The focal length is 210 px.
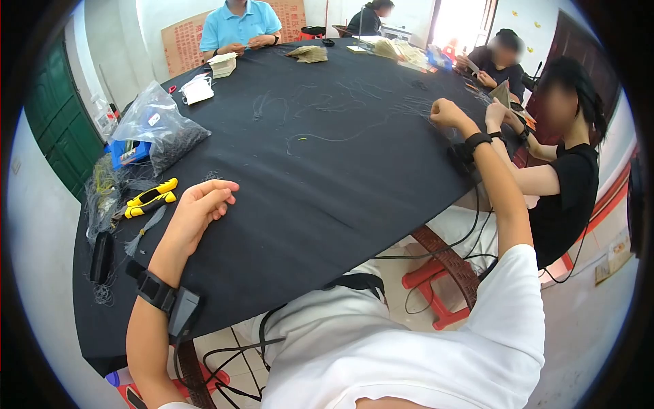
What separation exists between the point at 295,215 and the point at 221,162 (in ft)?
0.624

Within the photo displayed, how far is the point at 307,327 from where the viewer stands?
32.1 cm

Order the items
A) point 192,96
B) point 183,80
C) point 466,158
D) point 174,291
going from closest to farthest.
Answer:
point 174,291
point 466,158
point 192,96
point 183,80

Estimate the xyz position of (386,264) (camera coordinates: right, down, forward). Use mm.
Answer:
(312, 303, 1019)

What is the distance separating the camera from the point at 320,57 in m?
0.667

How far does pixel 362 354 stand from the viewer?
187mm

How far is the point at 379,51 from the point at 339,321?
3.486 ft

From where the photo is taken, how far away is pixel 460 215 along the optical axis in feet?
1.920

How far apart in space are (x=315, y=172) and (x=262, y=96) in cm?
33.4

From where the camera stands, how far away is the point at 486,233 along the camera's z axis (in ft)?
1.616

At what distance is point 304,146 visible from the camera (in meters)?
0.379

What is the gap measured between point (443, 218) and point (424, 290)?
1.312 ft

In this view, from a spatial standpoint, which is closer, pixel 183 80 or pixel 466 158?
pixel 466 158

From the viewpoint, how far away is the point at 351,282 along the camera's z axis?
0.413 metres

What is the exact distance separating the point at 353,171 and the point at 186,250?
0.281m

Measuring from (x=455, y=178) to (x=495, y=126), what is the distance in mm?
305

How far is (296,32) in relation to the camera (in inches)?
101.70

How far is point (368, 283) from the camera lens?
425 mm

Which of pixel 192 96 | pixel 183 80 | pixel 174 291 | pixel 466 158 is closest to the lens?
pixel 174 291

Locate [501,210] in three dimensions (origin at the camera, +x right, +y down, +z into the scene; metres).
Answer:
(0.280, 0.008, 0.246)

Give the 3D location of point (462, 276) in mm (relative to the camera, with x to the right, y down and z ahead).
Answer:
(242, 126, 299)

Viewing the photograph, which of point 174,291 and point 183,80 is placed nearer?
point 174,291
